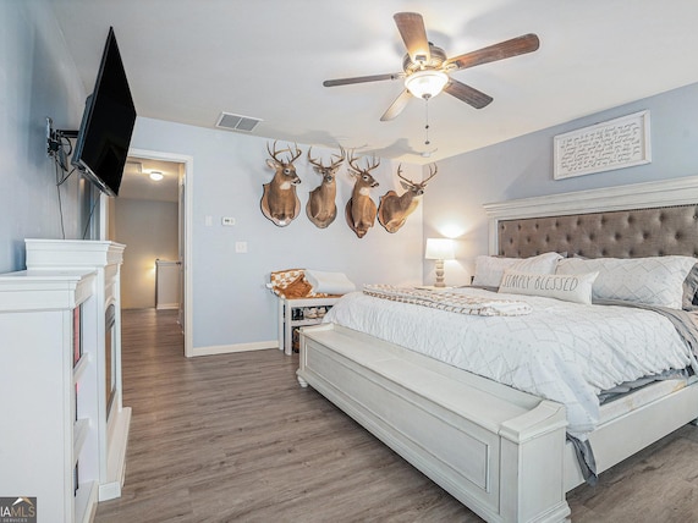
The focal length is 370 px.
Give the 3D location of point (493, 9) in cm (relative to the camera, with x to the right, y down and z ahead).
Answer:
(78, -137, 202)

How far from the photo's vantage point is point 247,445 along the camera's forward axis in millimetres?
2175

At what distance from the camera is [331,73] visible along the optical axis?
109 inches

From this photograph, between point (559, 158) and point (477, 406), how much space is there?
3069 millimetres

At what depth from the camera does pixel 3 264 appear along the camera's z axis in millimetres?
1321

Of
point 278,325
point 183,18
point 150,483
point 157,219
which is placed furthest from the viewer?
point 157,219

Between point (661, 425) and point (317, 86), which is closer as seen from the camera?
point (661, 425)

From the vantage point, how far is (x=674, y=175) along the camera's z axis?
2930 mm

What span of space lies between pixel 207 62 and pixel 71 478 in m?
2.55

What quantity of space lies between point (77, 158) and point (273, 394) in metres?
2.10

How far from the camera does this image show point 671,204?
2862mm

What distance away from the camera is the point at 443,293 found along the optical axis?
2763mm

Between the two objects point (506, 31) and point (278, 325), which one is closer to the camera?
point (506, 31)

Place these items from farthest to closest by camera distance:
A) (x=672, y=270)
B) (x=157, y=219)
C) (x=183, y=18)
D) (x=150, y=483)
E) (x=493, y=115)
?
1. (x=157, y=219)
2. (x=493, y=115)
3. (x=672, y=270)
4. (x=183, y=18)
5. (x=150, y=483)

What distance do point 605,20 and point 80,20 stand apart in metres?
2.99

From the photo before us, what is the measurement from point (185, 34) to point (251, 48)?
0.39 metres

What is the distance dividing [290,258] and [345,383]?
2.34m

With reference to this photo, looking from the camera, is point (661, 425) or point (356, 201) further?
point (356, 201)

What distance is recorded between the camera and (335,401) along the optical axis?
2557mm

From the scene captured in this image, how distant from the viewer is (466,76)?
109 inches

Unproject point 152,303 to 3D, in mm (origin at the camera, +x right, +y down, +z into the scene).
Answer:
(-4214, 903, 8006)

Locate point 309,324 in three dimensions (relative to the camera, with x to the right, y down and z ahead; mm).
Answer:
(-450, 724, 4298)

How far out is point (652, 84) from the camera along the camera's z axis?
2.88m
